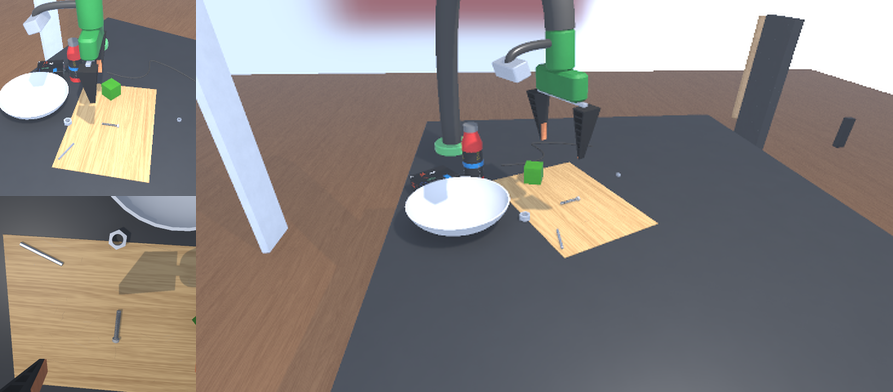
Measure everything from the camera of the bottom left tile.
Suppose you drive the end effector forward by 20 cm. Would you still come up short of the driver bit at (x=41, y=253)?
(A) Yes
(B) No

(B)

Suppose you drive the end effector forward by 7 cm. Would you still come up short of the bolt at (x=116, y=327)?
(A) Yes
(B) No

(A)

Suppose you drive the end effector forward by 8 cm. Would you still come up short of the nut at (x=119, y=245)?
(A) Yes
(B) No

(A)

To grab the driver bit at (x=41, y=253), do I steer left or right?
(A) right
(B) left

(B)

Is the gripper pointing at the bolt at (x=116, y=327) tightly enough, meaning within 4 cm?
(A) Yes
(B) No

(A)

